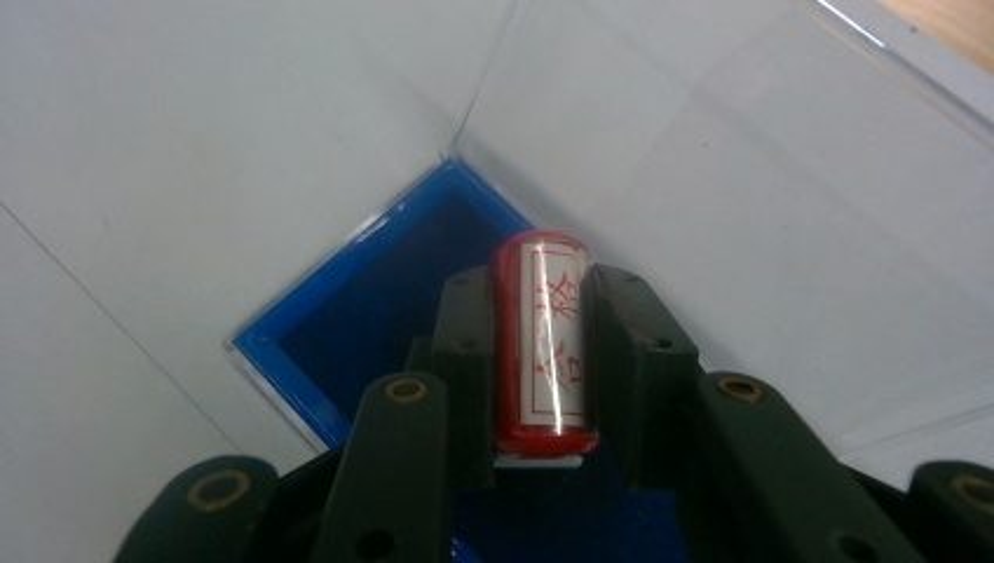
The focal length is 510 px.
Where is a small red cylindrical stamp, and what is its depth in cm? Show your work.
Pixel: (540, 266)
Edge pixels: (540, 230), (546, 456)
Apparent size = sqrt((546 - 540)^2 + (456 - 230)^2) = 226 px
True size: about 4.1 cm
Distance from the camera = focal length * true size / apparent size = 510 * 4.1 / 226 = 9.3 cm
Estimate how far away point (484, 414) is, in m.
0.077
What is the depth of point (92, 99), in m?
0.167
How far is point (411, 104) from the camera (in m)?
0.180
